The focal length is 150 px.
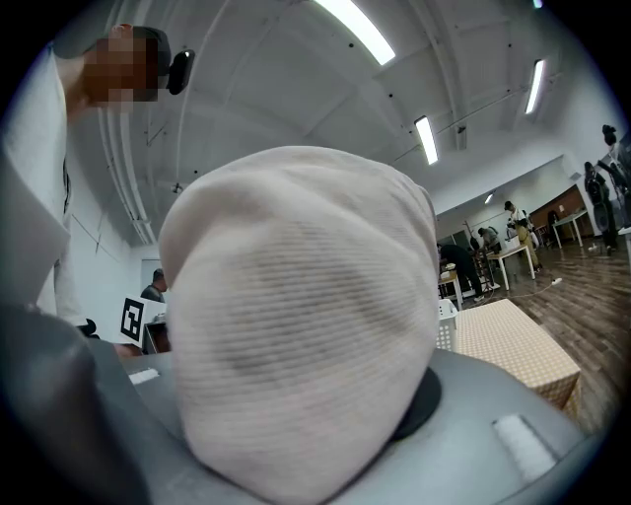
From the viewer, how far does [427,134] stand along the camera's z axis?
144.5cm

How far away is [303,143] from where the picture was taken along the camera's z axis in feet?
7.690

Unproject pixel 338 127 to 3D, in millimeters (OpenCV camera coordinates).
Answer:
(393, -2227, 2130)

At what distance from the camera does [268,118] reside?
1.754 m

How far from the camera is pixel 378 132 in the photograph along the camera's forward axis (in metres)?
2.251

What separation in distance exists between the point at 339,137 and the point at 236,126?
179.1 centimetres

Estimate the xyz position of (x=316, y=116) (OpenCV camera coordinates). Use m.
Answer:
(0.013, -2.220, 1.891)

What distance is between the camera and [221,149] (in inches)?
76.97

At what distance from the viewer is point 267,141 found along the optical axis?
2.123 meters

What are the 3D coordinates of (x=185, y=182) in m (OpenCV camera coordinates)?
(-2.583, -1.428, 2.226)

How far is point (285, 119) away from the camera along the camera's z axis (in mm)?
1841

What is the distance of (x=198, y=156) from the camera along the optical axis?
1.881 m

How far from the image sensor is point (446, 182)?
266.0 centimetres

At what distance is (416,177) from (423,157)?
0.533m
